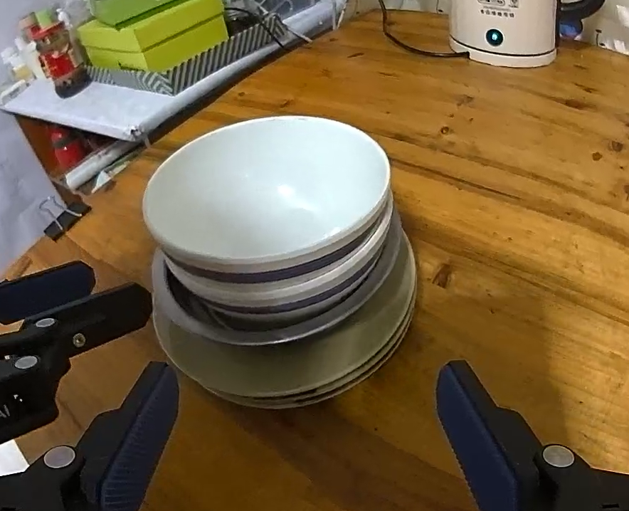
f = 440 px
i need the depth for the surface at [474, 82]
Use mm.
Approx. 428 mm.
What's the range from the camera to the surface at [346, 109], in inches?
Approx. 16.6 in.
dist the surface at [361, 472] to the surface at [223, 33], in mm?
Approx. 611 mm.
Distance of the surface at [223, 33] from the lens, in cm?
Approx. 58.7 cm.
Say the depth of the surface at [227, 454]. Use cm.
Approx. 20.7 cm.
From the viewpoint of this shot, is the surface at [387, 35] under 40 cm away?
No.
